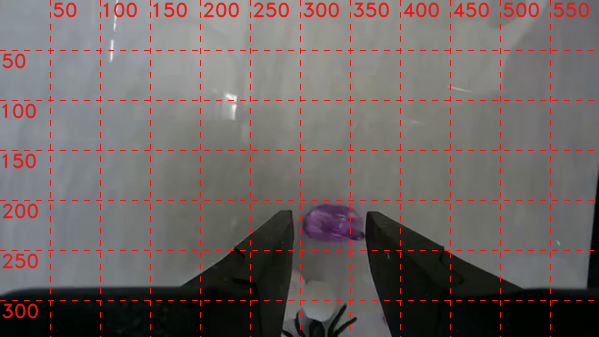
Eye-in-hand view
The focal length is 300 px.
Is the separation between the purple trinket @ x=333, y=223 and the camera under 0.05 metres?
No.

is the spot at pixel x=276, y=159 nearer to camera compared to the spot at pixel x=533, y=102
Yes.

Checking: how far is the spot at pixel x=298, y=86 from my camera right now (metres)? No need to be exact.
Roughly 0.11 metres.

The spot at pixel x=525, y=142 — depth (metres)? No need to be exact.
Looks like 0.15 metres.

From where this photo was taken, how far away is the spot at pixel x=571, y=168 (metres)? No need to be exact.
Approximately 0.17 metres.

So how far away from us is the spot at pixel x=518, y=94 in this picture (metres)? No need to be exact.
About 0.15 metres from the camera.

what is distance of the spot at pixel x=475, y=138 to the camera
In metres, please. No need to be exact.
The camera is 0.14 metres from the spot at pixel x=475, y=138.

